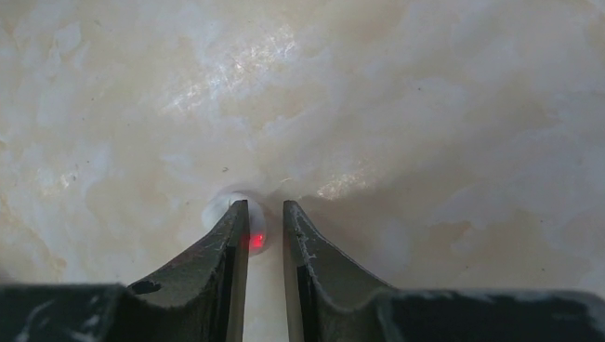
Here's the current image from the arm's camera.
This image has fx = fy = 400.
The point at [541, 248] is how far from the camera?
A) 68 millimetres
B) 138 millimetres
B
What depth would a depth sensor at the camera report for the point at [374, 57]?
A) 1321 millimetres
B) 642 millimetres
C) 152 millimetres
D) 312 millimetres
C
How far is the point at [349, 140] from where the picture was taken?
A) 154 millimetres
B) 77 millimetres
A
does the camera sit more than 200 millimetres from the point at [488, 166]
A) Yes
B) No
B
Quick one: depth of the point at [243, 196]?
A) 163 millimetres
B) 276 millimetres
A
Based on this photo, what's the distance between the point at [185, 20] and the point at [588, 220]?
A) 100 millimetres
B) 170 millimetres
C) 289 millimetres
B
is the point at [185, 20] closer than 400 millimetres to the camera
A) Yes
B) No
A
